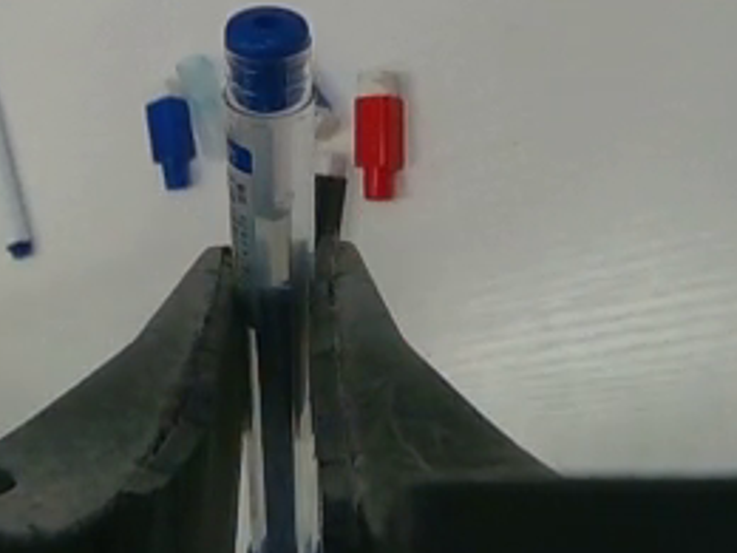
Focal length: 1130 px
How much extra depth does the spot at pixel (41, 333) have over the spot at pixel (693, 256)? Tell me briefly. It's 12.5 centimetres farther away.
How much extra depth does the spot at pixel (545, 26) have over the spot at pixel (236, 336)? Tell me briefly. It's 22.6 centimetres farther away.
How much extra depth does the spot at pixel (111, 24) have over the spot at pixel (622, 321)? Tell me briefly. It's 10.3 centimetres farther away.
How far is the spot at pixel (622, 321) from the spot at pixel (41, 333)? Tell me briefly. Best guess: 23.3 centimetres.
